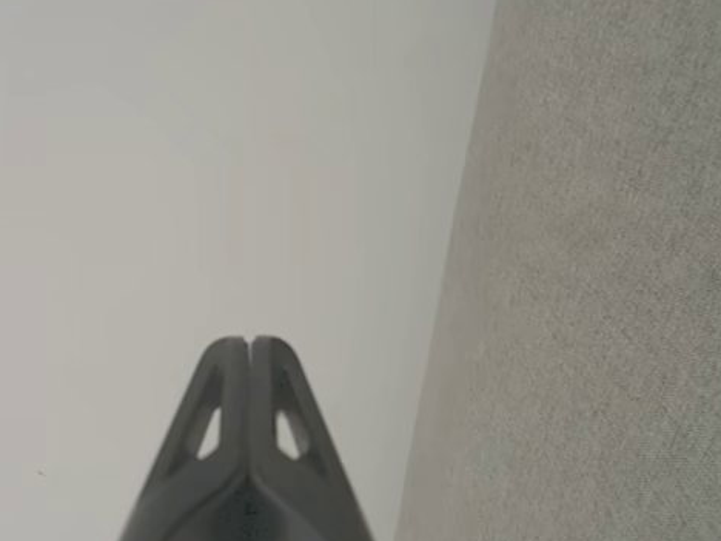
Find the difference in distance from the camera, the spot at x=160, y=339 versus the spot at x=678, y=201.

41.8 centimeters behind.

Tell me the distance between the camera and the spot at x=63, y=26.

That's 50.3 centimeters.

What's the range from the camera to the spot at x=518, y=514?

Roughly 32.7 centimeters from the viewpoint.

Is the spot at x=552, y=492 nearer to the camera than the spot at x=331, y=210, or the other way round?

The spot at x=552, y=492, I think.

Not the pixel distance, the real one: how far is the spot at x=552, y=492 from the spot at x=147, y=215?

Roughly 39.1 centimeters in a straight line.

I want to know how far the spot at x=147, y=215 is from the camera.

Around 58.3 centimeters.

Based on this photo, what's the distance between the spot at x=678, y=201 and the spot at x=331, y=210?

Somewhere around 41.7 centimeters.

